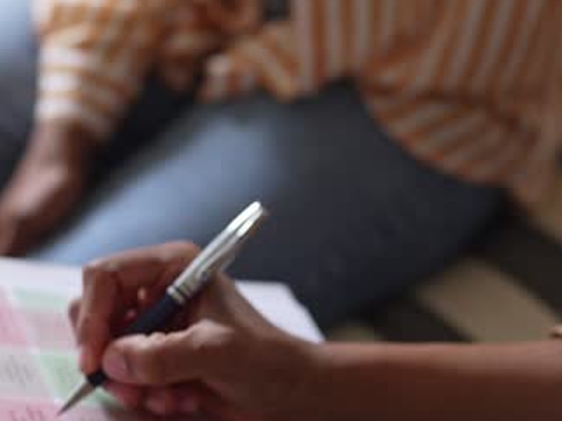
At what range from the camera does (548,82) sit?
109cm

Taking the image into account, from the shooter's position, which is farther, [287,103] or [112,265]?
[287,103]

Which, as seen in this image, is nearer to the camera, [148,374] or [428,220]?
[148,374]

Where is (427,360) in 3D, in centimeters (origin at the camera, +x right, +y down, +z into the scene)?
(9, 9, 74)

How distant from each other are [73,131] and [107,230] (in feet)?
0.45

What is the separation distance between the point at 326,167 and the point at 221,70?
0.46ft

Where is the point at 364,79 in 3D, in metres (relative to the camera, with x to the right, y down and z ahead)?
(0.07, -0.11, 1.05)

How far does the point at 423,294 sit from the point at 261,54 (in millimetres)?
243

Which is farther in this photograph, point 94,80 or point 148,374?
point 94,80

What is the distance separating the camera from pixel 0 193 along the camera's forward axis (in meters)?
1.08

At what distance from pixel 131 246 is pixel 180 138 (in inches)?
5.8

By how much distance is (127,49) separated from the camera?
1.10m

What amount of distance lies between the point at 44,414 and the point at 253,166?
13.7 inches

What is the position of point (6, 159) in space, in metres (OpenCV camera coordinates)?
(-0.24, -0.05, 1.07)

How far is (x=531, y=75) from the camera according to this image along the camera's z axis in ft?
3.54

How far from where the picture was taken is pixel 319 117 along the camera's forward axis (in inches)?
40.5

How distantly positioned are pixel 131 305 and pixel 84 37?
1.31 feet

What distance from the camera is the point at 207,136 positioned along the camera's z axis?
1.02 meters

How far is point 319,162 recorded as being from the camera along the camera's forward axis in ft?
3.25

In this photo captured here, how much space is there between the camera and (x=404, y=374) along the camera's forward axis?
0.73m

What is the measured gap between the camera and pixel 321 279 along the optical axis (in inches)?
37.7
